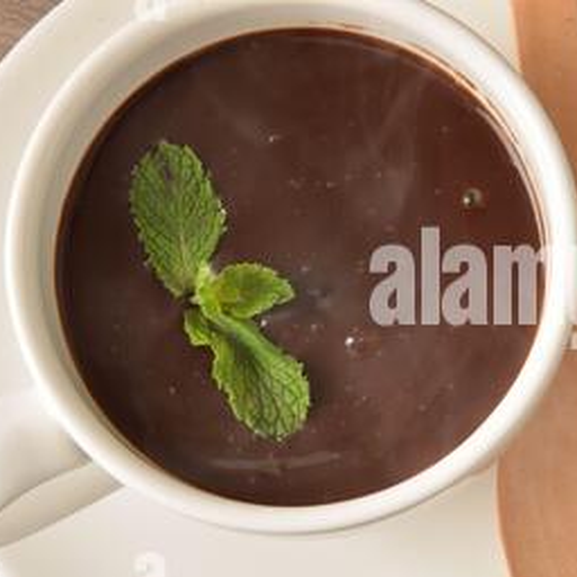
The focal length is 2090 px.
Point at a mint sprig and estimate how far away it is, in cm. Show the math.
Pixel: (222, 294)
Endpoints: (149, 152), (289, 436)
Apparent size = √((289 − 149)² + (436 − 152)²) = 317 px
Physical size ≈ 5.2 cm
Distance = focal length × physical size ÷ apparent size = 2090 × 5.2 ÷ 317 = 34.3 cm
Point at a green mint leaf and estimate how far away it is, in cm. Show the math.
Pixel: (176, 215)
Endpoints: (165, 143), (188, 294)
Apparent size = √((188 − 165)² + (294 − 143)²) = 153 px
Physical size ≈ 2.5 cm
Distance = focal length × physical size ÷ apparent size = 2090 × 2.5 ÷ 153 = 34.2 cm
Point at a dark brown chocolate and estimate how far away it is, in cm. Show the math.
Pixel: (314, 226)
Endpoints: (224, 492), (373, 41)
Apparent size = √((373 − 224)² + (492 − 41)²) = 475 px
Physical size ≈ 7.8 cm
Distance = focal length × physical size ÷ apparent size = 2090 × 7.8 ÷ 475 = 34.3 cm
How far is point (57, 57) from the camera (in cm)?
37.8
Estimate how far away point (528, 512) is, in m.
0.38
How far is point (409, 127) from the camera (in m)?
0.35
